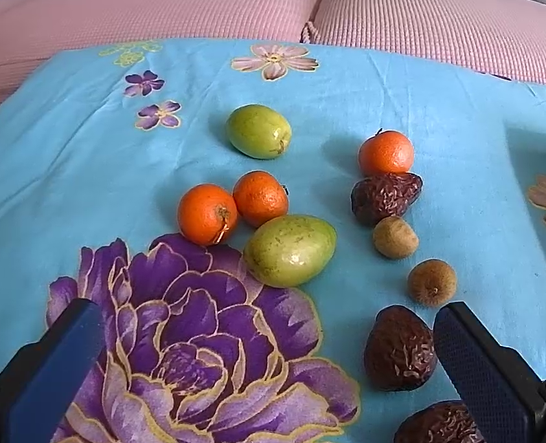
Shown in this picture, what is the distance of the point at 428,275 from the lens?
0.631 feet

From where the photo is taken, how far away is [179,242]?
232 mm

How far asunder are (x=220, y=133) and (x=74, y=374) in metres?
0.24

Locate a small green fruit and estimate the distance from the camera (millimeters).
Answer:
[259,131], 272 millimeters

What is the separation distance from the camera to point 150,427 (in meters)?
0.16

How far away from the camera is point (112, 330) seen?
18.9 centimetres

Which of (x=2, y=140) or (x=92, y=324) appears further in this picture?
(x=2, y=140)

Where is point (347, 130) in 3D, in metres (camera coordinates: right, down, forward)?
(0.059, -0.071, 0.305)

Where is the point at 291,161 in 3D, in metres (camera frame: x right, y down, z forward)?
(0.014, -0.043, 0.286)

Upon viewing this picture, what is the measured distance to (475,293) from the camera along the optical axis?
0.665ft

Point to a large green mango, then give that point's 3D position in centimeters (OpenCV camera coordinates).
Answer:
[289, 251], at (0.8, 1.5, 19.5)

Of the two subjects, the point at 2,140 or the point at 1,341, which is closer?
the point at 1,341

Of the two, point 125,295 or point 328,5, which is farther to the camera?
point 328,5

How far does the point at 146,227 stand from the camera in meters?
0.24

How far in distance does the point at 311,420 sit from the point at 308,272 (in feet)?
0.24

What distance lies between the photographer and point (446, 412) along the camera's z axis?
0.14m

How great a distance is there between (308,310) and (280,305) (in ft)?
0.05

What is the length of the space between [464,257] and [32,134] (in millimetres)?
351

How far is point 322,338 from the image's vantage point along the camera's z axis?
191 mm
